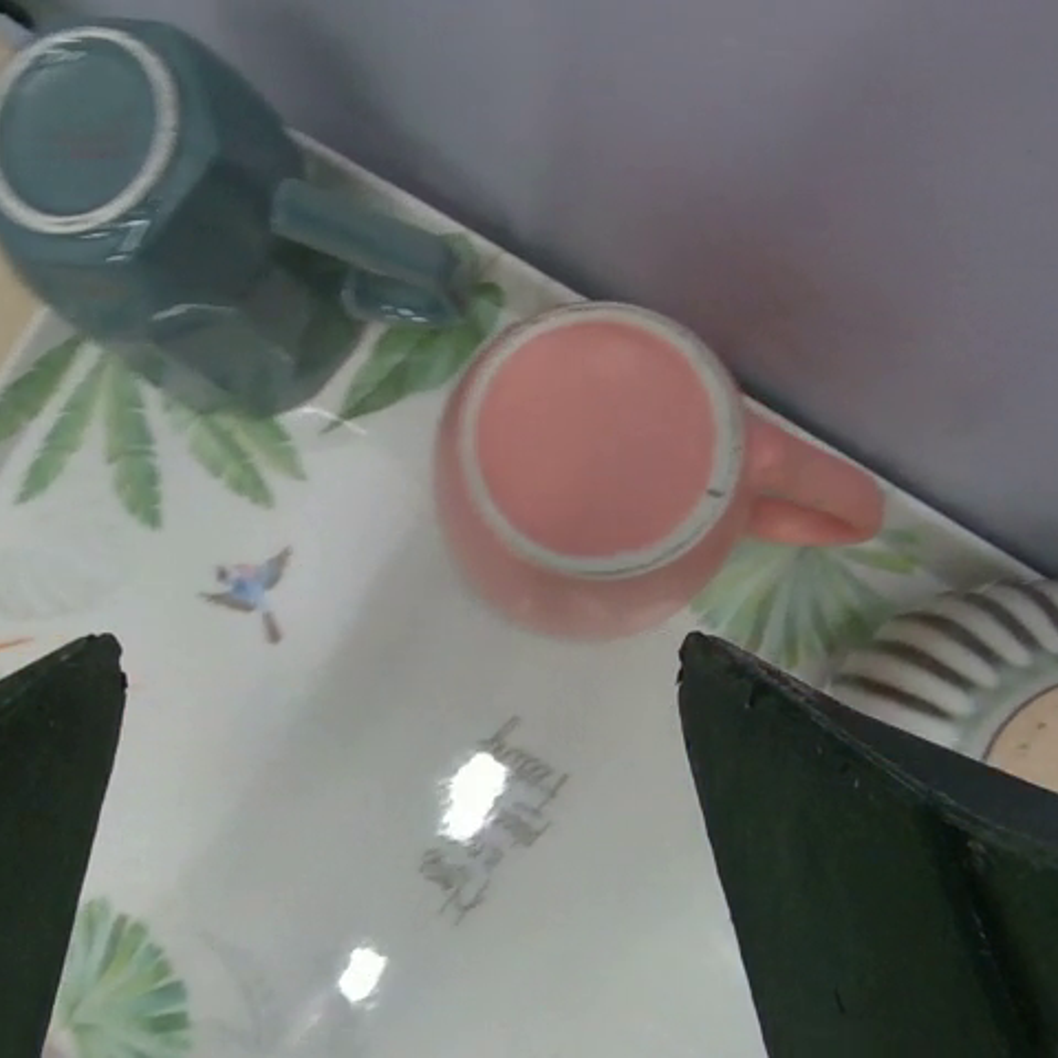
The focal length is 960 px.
the dark grey glossy mug at (210,263) real-world length: 12.1 cm
the dark grey glossy mug at (210,263) width, estimated: 6.7 cm
distance camera to the dark grey glossy mug at (210,263): 22.3 cm
the leaf-printed tray distance from viewpoint: 29.6 cm
Distance (the pink mug at (611,468), the leaf-printed tray at (404,854)): 15.8 cm
